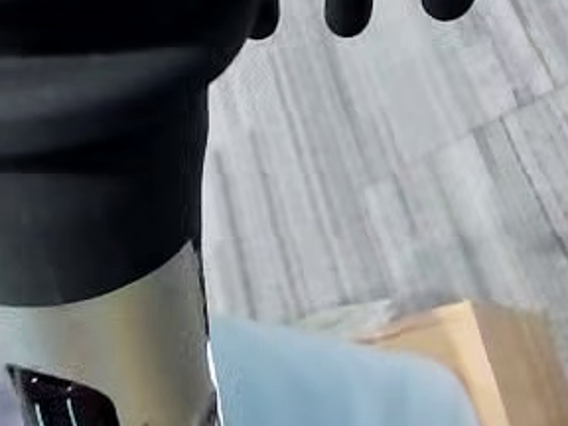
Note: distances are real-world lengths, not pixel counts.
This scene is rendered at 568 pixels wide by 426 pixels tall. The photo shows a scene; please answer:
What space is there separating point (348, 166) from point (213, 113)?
0.255m

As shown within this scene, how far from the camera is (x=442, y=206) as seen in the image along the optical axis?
656 millimetres

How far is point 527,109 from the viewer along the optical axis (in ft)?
1.991

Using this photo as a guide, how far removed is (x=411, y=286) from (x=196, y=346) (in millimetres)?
618

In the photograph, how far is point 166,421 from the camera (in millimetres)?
76

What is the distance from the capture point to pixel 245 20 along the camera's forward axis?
64 millimetres

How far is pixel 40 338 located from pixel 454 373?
46.2 centimetres

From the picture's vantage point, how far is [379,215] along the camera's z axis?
703 mm

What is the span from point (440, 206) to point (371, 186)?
0.292 feet

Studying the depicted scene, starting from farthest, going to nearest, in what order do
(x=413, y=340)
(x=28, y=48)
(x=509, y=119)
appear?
(x=509, y=119)
(x=413, y=340)
(x=28, y=48)

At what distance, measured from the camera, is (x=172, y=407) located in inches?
2.96

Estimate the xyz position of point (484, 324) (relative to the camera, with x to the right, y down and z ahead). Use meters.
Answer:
(0.166, 0.091, 0.513)

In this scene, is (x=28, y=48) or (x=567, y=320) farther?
(x=567, y=320)

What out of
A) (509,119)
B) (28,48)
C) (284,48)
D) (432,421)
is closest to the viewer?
(28,48)

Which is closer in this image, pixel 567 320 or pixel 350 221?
pixel 567 320

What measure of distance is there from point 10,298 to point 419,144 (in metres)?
0.648

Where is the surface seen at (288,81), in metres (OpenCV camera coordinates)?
(0.007, -0.181, 0.803)

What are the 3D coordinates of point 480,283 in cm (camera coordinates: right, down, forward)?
(19.9, 6.9, 62.4)

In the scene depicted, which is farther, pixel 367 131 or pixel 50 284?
pixel 367 131

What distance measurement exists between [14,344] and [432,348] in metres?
0.468

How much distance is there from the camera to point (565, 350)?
57.2cm

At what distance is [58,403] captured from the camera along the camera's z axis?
0.230ft

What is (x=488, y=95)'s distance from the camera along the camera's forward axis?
24.93 inches
